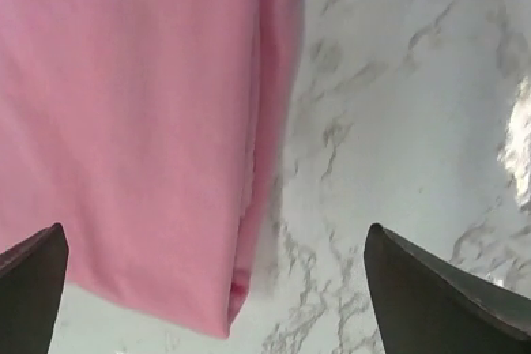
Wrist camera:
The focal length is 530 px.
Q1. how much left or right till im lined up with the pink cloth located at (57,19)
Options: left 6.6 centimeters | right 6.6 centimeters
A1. left 6.6 centimeters

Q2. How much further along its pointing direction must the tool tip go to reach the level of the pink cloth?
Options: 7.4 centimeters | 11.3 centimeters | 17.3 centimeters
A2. 11.3 centimeters

